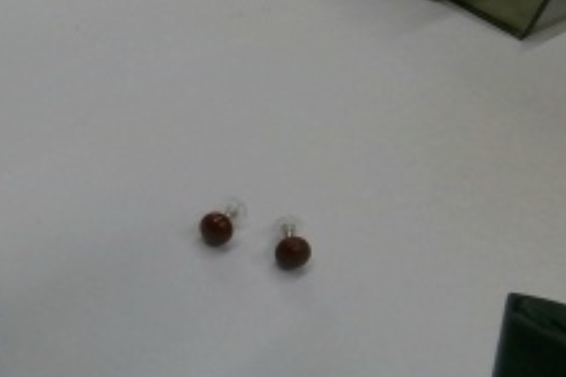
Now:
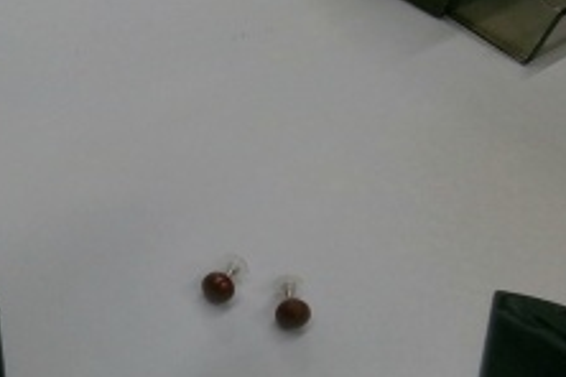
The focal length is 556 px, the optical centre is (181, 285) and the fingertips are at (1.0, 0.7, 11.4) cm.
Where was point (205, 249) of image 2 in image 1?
[203, 195]
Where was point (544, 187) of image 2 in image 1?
[546, 147]
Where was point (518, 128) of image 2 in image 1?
[518, 96]
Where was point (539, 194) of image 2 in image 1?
[541, 153]
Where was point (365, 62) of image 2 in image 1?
[363, 37]
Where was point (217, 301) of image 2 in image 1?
[216, 243]
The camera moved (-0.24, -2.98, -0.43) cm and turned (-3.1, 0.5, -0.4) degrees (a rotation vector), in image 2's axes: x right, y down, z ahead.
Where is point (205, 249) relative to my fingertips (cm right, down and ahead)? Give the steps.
Same point in image 1: (203, 195)
Lens distortion: small
With the camera's turn undone = (203, 195) rotated by (3.1, -0.5, 0.4) degrees = (199, 164)
Shift in y = 164 - 249 = -85 px
Pixels from centre = 164 - 285 = -121 px
Depth = (focal length * move down - pixels from centre * move ahead) / shift = (556 * (-2.98) - (-121) * (-0.43)) / (-85) = (-1656.88 - 52.03) / (-85) = -1708.91 / (-85) = 20.1 cm
Right of the camera = (x - centre x) * depth / focal length = (205 - 181) * 20.1 / 556 = 0.9 cm
Down from the camera = (y - centre y) * depth / focal length = (249 - 285) * 20.1 / 556 = -1.3 cm
From the fingertips = (right, down, depth) - fingertips = (0.9, -1.3, 20.1) - (1.0, 0.7, 11.4) = (-0.1, -2.0, 8.7) cm
Between the fingers? no
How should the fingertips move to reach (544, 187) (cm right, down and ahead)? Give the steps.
Same point in image 1: (546, 147)
Lens distortion: small
With the camera's turn undone = (546, 147) rotated by (3.1, -0.5, 0.4) degrees = (546, 118)
Shift in y = 118 - 187 = -69 px
Pixels from centre = 118 - 285 = -167 px
Depth = (focal length * move down - pixels from centre * move ahead) / shift = (556 * (-2.98) - (-167) * (-0.43)) / (-69) = (-1656.88 - 71.81) / (-69) = -1728.69 / (-69) = 25.1 cm
Right of the camera ~ 16.6 cm
Down from the camera ~ -4.5 cm
From the fingertips = (right, down, depth) - fingertips = (16.6, -4.5, 25.1) - (1.0, 0.7, 11.4) = (15.6, -5.2, 13.7) cm
Between the fingers? no
